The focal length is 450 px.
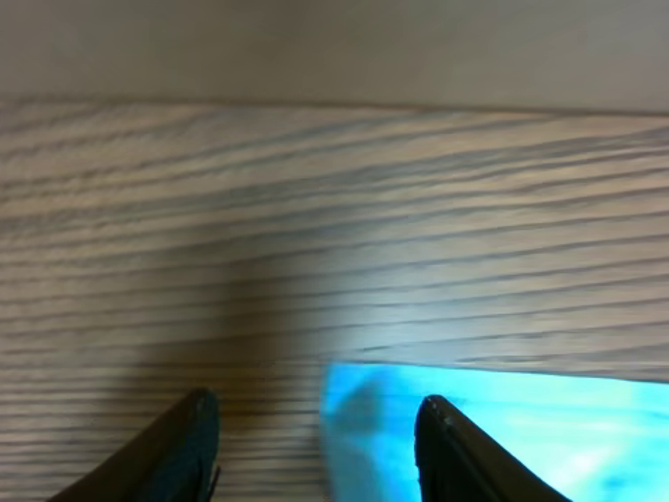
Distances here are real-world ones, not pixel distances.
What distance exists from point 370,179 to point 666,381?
0.11m

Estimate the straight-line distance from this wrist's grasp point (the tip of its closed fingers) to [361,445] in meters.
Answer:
0.04

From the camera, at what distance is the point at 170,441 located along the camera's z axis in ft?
0.23

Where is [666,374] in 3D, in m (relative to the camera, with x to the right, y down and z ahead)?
(0.100, 0.037, 0.138)

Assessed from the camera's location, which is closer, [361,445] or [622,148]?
[361,445]

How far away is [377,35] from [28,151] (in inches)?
4.51

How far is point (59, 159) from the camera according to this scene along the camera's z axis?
0.464 ft

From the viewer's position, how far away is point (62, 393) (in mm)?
126

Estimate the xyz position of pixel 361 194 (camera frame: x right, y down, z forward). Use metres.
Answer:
(0.009, -0.018, 0.145)

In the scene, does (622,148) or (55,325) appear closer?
(55,325)

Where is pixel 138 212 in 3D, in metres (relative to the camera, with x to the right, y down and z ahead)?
(-0.061, -0.012, 0.139)

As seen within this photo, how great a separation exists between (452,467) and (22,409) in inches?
4.72

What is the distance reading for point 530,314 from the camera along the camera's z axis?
14.0cm

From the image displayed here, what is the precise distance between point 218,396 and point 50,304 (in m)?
0.06

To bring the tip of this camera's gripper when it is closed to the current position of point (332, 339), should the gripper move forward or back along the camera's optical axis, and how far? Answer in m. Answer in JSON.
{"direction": "forward", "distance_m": 0.039}

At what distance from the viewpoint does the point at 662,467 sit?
0.433 feet

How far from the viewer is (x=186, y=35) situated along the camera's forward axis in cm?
11.4

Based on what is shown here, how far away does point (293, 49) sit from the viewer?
12.1 centimetres

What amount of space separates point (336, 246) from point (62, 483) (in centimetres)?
10.2

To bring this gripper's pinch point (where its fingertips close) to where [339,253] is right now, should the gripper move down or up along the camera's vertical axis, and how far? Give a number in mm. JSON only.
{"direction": "up", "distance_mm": 33}

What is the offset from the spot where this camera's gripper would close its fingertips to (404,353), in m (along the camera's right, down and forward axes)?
(0.025, -0.004, 0.040)

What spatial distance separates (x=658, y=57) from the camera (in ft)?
0.41

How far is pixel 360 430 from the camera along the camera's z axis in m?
0.13
